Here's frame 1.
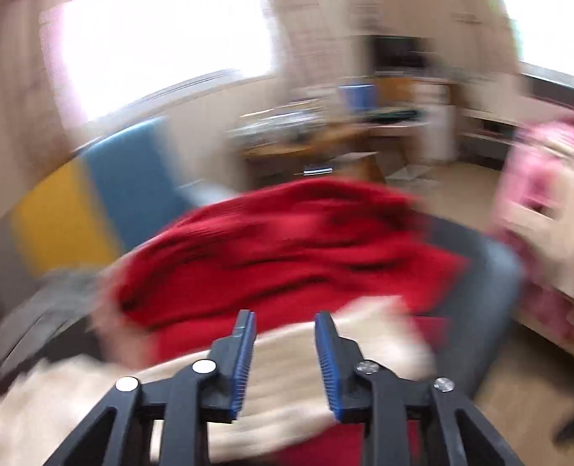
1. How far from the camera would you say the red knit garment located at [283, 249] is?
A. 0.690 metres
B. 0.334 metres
B
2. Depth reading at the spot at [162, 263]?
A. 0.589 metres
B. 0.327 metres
B
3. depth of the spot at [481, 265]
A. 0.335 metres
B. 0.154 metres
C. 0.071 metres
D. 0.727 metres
A
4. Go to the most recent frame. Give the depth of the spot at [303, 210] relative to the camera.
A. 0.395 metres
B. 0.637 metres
A
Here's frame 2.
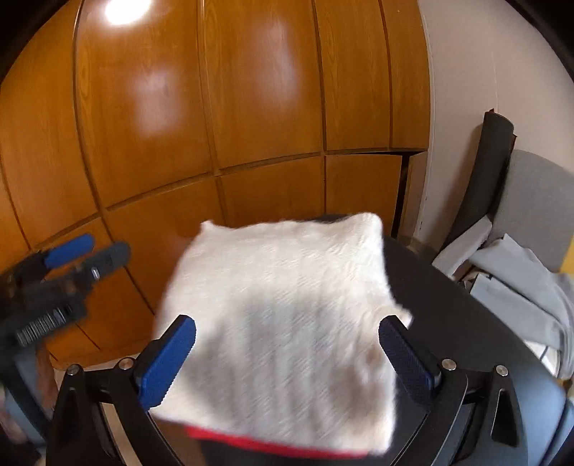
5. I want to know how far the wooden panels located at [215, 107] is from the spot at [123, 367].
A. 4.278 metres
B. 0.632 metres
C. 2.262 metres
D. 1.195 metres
B
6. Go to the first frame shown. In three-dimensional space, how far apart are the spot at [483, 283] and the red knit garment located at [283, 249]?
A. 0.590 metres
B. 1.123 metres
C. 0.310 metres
C
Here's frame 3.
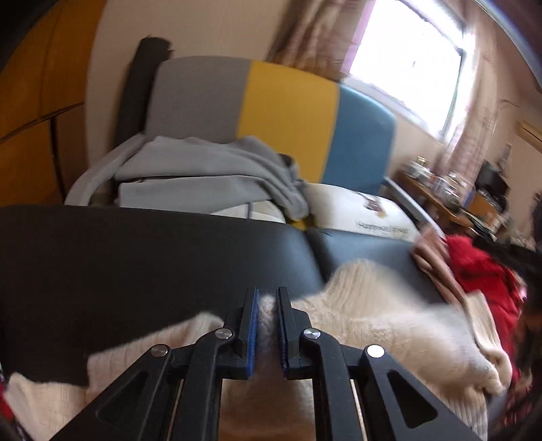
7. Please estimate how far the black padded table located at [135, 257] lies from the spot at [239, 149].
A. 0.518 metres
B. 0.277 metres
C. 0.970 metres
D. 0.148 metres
A
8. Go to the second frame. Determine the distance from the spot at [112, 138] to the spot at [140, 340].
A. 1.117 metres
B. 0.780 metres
B
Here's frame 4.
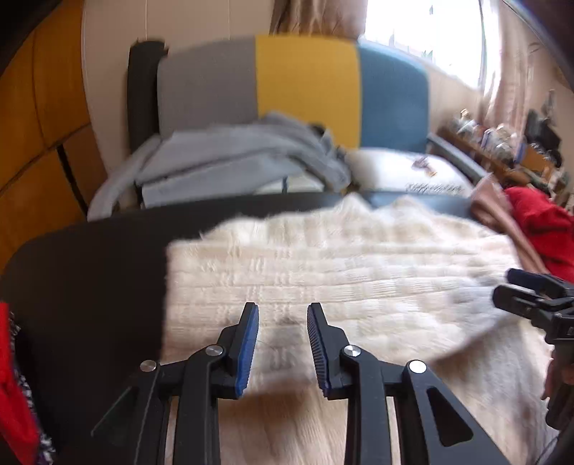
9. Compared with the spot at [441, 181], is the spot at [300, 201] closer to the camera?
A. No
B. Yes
B
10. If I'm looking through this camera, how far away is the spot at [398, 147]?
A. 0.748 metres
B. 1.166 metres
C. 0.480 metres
A
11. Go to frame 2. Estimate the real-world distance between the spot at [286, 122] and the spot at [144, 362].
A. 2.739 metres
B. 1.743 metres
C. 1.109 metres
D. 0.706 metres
D
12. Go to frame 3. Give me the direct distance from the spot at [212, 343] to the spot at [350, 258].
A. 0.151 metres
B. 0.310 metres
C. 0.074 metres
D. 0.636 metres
B
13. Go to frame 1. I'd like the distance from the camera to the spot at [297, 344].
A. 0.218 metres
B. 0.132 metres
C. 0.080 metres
A
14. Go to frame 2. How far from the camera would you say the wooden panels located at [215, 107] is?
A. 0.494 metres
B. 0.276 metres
A
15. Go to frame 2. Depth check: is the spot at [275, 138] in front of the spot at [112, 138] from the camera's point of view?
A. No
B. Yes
A
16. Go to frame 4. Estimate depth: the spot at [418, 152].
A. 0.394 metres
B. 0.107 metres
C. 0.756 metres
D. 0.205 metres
C
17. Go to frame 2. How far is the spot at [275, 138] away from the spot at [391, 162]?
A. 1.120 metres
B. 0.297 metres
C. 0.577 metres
C
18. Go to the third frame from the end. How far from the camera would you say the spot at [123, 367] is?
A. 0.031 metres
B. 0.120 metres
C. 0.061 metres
C
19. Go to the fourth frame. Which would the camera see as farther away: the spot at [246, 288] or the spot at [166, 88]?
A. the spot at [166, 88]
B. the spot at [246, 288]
A
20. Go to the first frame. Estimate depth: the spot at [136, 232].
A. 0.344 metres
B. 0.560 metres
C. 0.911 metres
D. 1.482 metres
C
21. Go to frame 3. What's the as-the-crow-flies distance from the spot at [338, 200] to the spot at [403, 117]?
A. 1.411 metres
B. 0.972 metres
B
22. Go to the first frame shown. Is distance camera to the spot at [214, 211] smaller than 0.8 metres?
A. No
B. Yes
B
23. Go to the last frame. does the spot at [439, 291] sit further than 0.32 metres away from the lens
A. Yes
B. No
B
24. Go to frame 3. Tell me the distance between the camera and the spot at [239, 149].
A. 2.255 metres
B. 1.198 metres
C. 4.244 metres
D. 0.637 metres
D
